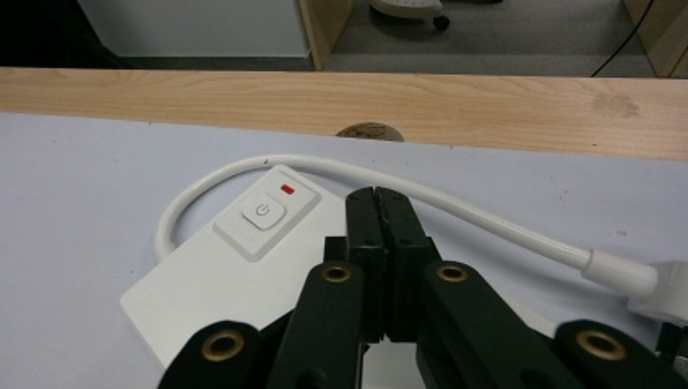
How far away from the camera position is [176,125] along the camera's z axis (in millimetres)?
236

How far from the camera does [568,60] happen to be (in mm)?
1257

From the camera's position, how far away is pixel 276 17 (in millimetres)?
1272

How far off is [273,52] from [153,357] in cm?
142.1

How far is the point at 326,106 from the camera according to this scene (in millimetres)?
264

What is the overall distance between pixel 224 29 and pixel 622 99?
1424 mm

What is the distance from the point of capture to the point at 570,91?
233 millimetres

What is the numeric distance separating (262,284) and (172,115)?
8.61 inches

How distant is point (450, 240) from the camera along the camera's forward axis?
0.150 meters

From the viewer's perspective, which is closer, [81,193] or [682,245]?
[682,245]

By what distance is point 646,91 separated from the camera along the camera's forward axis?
22.2 cm

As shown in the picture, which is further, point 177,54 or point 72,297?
point 177,54

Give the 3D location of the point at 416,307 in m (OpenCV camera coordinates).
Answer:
(0.016, 0.025, 0.077)

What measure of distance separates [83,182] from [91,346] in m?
0.112

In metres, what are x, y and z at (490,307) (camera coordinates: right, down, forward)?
(0.025, 0.019, 0.060)

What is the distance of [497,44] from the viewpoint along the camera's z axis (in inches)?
54.59

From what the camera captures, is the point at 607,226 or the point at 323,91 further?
the point at 323,91
